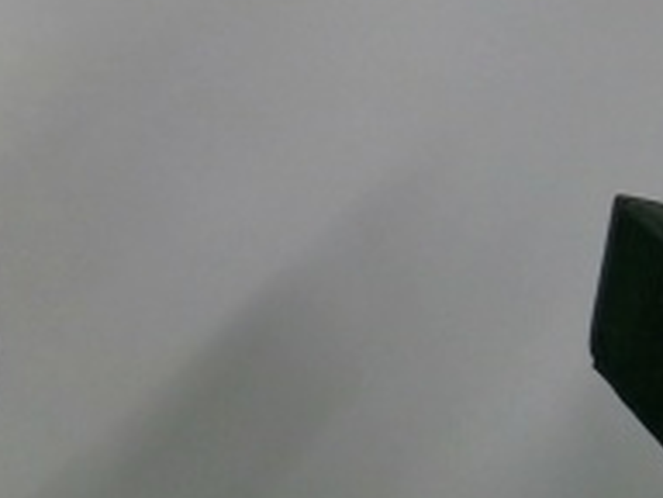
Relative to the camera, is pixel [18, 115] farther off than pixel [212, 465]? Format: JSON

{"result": true}

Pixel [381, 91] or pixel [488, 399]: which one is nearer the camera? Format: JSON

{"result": "pixel [488, 399]"}

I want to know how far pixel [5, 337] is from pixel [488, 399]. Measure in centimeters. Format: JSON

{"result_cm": 9.9}

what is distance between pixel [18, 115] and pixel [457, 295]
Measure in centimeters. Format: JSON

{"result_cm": 11.1}

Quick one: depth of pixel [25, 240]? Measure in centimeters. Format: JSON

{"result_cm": 16.1}

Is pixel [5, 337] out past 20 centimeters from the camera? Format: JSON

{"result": false}

